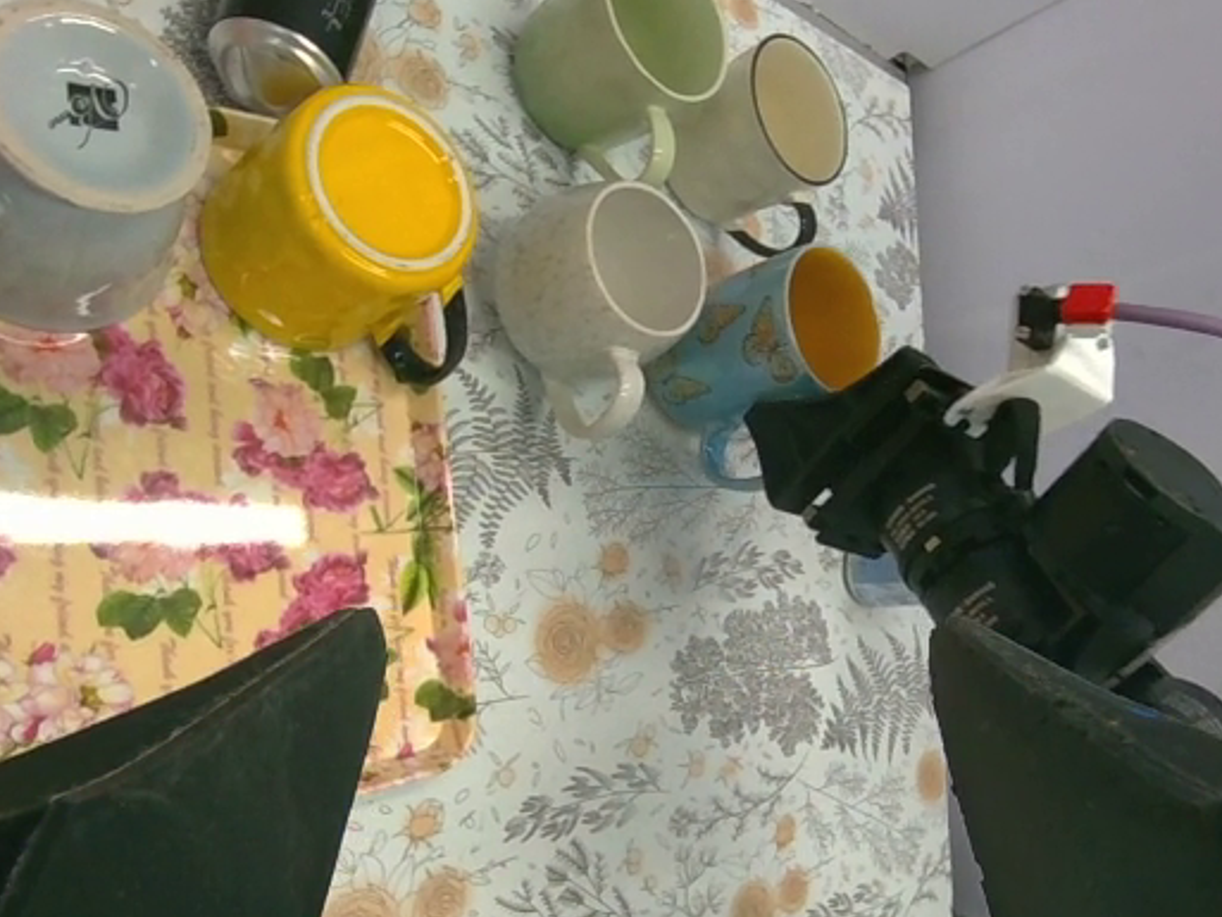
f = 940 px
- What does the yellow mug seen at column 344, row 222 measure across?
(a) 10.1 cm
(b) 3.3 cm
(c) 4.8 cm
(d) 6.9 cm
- a
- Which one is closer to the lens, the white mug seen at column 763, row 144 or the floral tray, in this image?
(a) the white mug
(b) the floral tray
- b
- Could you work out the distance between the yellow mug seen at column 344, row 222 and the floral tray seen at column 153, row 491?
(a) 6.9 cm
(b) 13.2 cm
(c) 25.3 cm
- b
